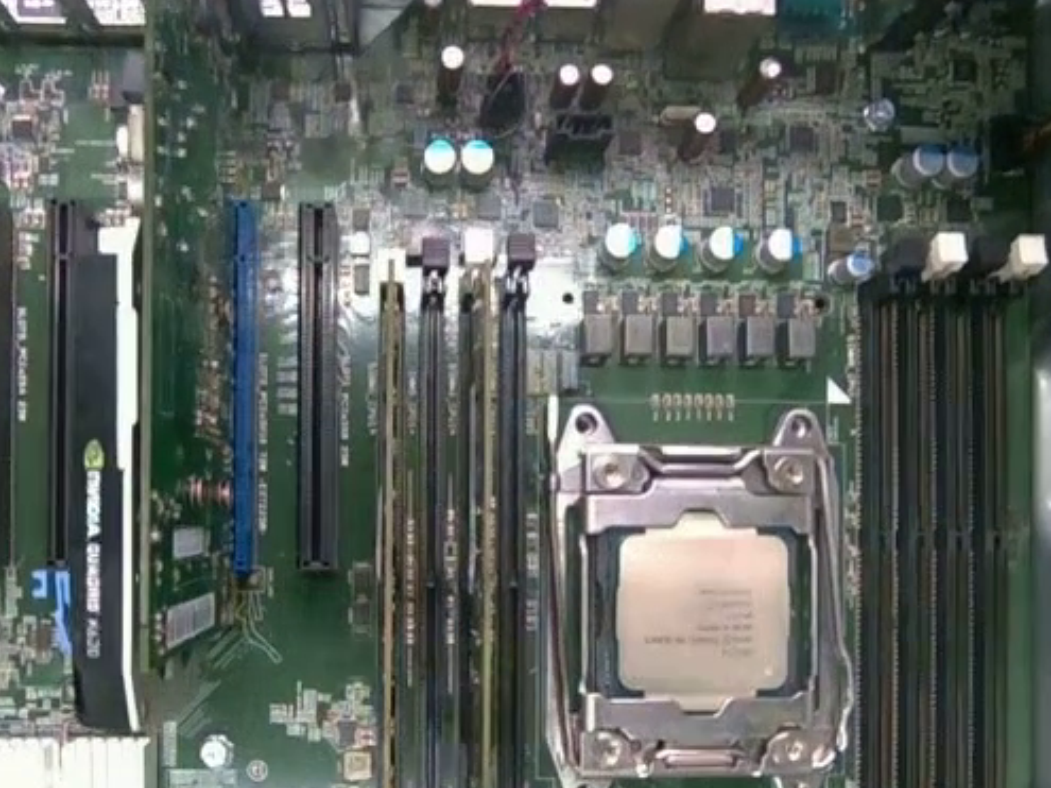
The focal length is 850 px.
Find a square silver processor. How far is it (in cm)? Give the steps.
Pixel: (688, 559)
Opposite edges: (693, 444), (700, 773)
Span in the image = sqrt((700 - 693)**2 + (773 - 444)**2) = 329 px
True span ~ 8.3 cm
Depth = focal length * true span / span in the image = 850 * 8.3 / 329 = 21.4 cm
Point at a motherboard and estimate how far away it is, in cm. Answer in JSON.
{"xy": [302, 442], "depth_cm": 20.9}
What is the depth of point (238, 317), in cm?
20.4
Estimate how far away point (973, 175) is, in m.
0.21
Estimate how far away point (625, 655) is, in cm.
20.8
